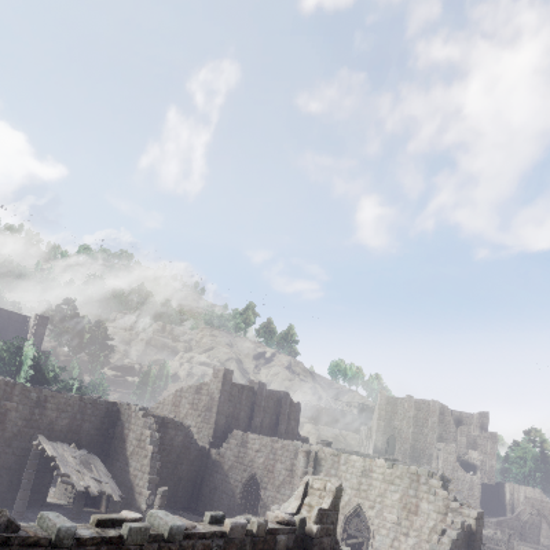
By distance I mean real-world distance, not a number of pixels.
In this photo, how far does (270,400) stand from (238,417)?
485 centimetres

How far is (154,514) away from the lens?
27.9 ft

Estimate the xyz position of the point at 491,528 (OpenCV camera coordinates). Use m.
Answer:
(29.07, 35.15, 61.71)

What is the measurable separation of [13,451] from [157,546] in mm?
20454

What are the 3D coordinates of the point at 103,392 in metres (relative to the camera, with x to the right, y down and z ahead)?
(-27.17, 18.92, 64.81)

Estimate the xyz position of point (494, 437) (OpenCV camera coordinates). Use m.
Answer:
(38.93, 30.32, 83.72)

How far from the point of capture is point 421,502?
24.9 metres

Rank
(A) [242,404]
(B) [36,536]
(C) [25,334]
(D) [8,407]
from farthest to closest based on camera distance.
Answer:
(C) [25,334], (A) [242,404], (D) [8,407], (B) [36,536]

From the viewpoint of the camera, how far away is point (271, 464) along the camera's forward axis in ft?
102

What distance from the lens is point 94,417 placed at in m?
27.3

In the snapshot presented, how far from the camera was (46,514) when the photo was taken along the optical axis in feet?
22.3

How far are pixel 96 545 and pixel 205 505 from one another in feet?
95.9

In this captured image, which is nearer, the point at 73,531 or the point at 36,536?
the point at 36,536

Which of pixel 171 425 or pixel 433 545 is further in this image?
pixel 171 425

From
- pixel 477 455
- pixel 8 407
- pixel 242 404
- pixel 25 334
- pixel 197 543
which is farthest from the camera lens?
pixel 477 455

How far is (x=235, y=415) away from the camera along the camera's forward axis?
1514 inches

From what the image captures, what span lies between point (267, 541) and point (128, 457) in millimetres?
18580

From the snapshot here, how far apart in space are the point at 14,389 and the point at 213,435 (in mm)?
17174

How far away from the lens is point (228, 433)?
34.3m

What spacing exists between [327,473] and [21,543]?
82.9 ft

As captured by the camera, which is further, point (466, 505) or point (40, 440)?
point (466, 505)

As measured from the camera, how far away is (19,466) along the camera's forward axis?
2313cm

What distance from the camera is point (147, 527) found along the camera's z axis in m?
7.76
